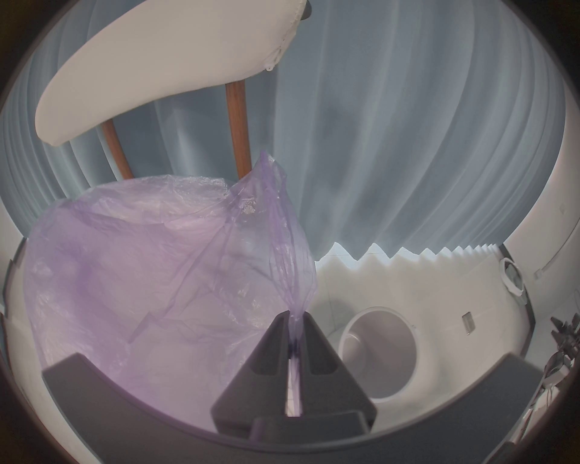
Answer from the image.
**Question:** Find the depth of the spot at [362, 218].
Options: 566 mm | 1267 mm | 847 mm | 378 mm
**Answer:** 566 mm

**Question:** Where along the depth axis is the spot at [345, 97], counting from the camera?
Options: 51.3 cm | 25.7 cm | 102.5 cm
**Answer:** 25.7 cm

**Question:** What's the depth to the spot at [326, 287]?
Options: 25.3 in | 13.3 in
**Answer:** 25.3 in

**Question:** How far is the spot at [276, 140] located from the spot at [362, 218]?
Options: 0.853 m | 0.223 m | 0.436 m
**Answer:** 0.436 m

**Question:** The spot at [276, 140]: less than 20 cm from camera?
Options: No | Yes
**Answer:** No

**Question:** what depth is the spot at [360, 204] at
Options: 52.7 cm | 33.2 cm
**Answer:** 52.7 cm

